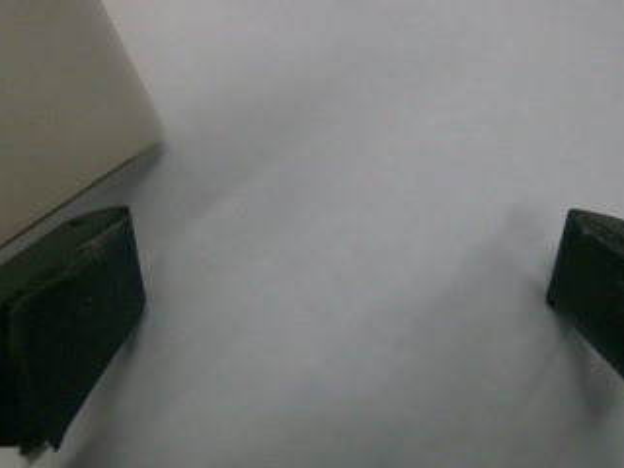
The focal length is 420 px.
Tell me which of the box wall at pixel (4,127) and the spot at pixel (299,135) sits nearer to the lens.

the box wall at pixel (4,127)

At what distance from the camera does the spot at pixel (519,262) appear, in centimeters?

approx. 10.0 cm

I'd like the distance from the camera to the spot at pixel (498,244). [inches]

approx. 4.0 in

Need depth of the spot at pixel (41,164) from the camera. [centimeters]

approx. 8.8 cm

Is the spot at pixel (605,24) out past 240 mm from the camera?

no

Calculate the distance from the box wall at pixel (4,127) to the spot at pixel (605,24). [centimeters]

approx. 16.8 cm

